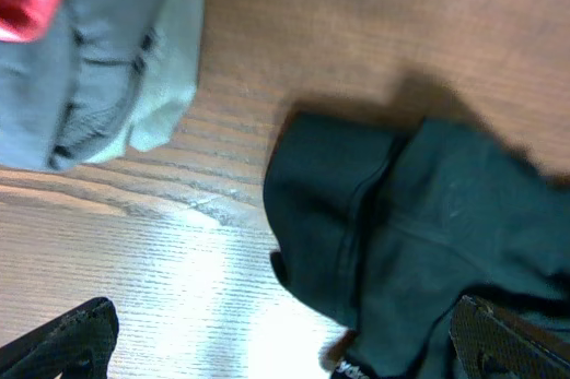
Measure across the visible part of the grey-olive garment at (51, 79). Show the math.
True size: about 6.8 cm
Opposite edges: (51, 25), (51, 170)
Apparent size = 170 - 25 = 145 px
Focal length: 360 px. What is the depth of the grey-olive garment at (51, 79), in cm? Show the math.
Depth = focal length * true size / apparent size = 360 * 6.8 / 145 = 16.9 cm
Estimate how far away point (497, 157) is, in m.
0.216
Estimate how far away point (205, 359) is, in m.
0.263
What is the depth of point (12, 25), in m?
0.127
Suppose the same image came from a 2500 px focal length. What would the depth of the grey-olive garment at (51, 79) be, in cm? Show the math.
Depth = focal length * true size / apparent size = 2500 * 6.8 / 145 = 117.2 cm
